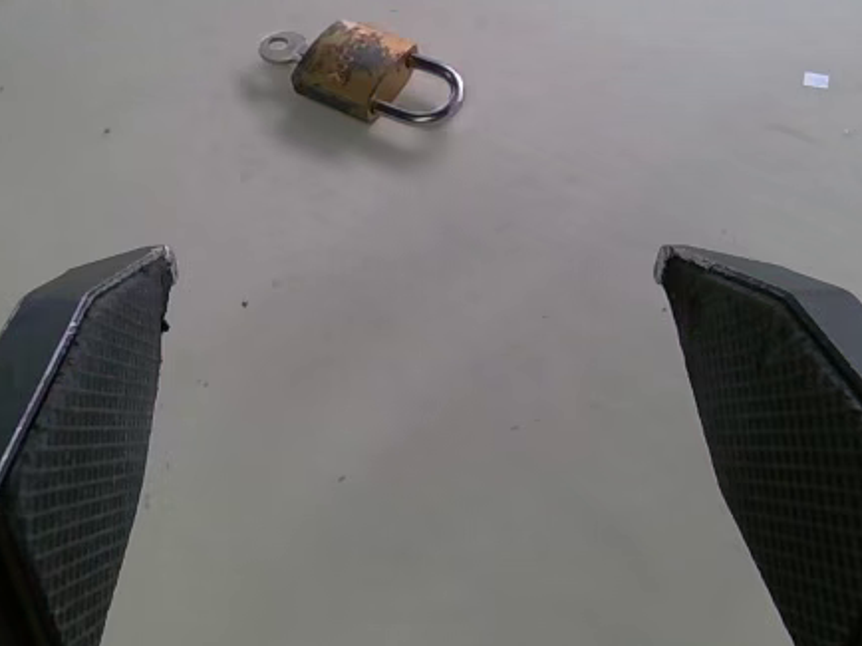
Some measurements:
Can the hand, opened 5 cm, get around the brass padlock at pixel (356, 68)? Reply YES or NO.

YES.

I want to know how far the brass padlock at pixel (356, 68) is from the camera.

20.3 cm.

